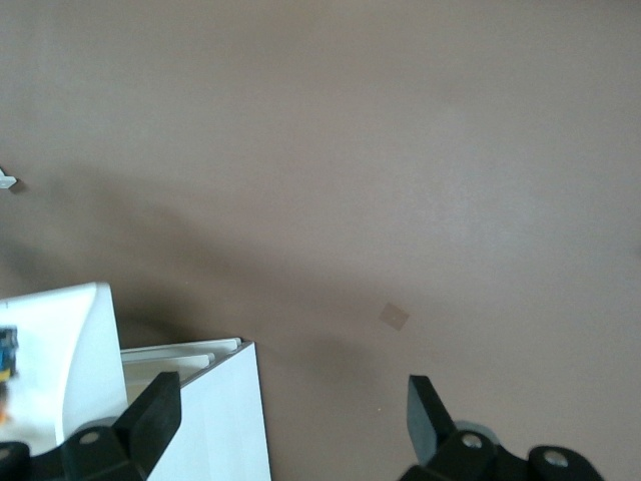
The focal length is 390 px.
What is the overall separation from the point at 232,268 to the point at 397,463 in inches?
12.35

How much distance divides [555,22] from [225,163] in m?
0.41

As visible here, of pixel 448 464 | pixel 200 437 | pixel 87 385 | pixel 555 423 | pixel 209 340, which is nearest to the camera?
pixel 448 464

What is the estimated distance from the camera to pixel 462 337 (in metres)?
0.45

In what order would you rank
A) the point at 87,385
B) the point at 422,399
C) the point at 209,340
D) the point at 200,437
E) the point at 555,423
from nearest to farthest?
the point at 422,399
the point at 87,385
the point at 200,437
the point at 555,423
the point at 209,340

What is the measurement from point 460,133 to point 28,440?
0.49 m

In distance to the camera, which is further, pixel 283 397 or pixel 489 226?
pixel 283 397

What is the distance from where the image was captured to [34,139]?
55.7 centimetres

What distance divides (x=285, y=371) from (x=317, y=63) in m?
0.38

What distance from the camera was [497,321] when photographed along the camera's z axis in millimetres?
439

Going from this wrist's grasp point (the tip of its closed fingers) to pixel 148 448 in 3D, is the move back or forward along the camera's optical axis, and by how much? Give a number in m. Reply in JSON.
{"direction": "back", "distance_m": 0.041}

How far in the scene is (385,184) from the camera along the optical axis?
460mm

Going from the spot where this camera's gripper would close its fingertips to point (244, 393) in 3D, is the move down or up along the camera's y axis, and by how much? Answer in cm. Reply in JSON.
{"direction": "down", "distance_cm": 11.5}

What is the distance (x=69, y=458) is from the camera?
9.9 cm

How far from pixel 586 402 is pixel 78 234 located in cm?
67.5

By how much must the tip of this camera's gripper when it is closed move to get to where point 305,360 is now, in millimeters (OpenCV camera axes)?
(-11, 88, 320)

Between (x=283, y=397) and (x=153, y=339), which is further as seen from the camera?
(x=153, y=339)

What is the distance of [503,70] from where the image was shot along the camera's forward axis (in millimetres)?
431

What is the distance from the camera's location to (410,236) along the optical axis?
45.6 centimetres

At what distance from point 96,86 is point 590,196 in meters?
0.64

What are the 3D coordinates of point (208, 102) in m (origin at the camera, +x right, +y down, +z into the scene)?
(-0.149, -0.181, 0.502)

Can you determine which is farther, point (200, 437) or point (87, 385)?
point (200, 437)

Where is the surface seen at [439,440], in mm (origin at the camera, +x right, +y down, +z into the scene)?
(34, 58, 113)

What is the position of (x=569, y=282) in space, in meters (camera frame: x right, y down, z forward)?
(0.271, 0.044, 0.423)

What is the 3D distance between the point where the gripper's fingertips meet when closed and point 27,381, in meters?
0.25

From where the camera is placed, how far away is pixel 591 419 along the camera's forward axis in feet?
1.38

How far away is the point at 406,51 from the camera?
0.45 meters
